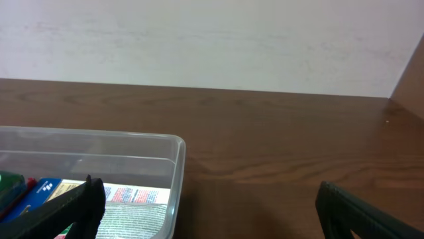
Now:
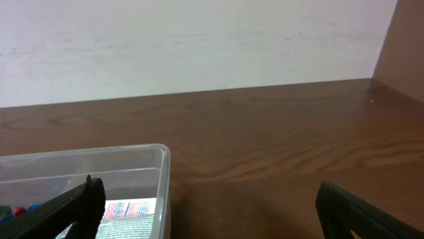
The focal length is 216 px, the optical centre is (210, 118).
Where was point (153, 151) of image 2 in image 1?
[169, 142]
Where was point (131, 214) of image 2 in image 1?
[138, 201]
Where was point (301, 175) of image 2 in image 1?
[309, 186]
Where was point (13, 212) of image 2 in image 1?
[25, 182]
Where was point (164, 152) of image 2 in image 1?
[180, 144]
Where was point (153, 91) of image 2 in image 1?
[168, 83]
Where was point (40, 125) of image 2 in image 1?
[54, 101]
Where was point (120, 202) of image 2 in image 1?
[129, 188]
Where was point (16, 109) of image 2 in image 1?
[33, 83]
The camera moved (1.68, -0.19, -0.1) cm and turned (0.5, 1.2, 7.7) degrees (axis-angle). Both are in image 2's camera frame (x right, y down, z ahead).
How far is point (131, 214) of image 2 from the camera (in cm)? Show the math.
Match in image 1: (138, 201)
Lens distortion: small
Corrected for the turn = (138, 201) rotated by (-0.5, -1.2, -7.7) degrees = (145, 213)
Disparity in x = 145 - 131 = 14 px
Pixels from centre = 145 - 210 = -65 px
Depth = (focal length × move right - pixels from centre × move ahead) / disparity = (216 × 1.68 - (-65) × (-0.1)) / 14 = (362.88 - 6.5) / 14 = 356.38 / 14 = 25.5 cm
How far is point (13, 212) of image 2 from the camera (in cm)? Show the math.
Match in image 1: (25, 182)
Lens distortion: small
Corrected for the turn = (25, 182) rotated by (-0.5, -1.2, -7.7) degrees = (27, 210)
Disparity in x = 27 - 13 = 14 px
Pixels from centre = 27 - 210 = -183 px
Depth = (focal length × move right - pixels from centre × move ahead) / disparity = (216 × 1.68 - (-183) × (-0.1)) / 14 = (362.88 - 18.3) / 14 = 344.58 / 14 = 24.6 cm
